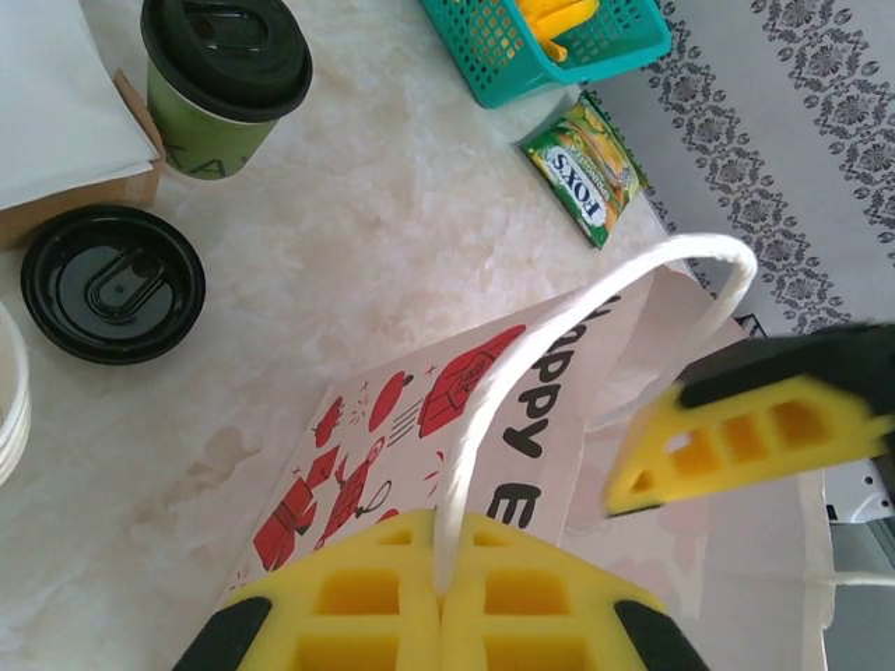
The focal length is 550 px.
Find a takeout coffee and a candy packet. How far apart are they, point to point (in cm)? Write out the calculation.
Takeout coffee: pixel (225, 71), depth ≈ 27.6 cm
Candy packet: pixel (586, 167), depth ≈ 59.1 cm
Gap across the image ≈ 27.2 cm
Depth gap = 59.1 − 27.6 = 31.5 cm
Total distance = √(gap across the image² + depth gap²) = √(27.2² + 31.5²) = 41.6 cm
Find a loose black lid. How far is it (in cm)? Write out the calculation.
Position in the image: (113, 284)
Edges: (112, 206), (112, 364)
Size in the image = 364 − 206 = 158 px
True size ≈ 9.0 cm
Distance from the camera = focal length × true size / size in the image = 550 × 9.0 / 158 = 31.3 cm
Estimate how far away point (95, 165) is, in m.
0.298
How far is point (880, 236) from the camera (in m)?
0.624
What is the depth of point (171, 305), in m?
0.333
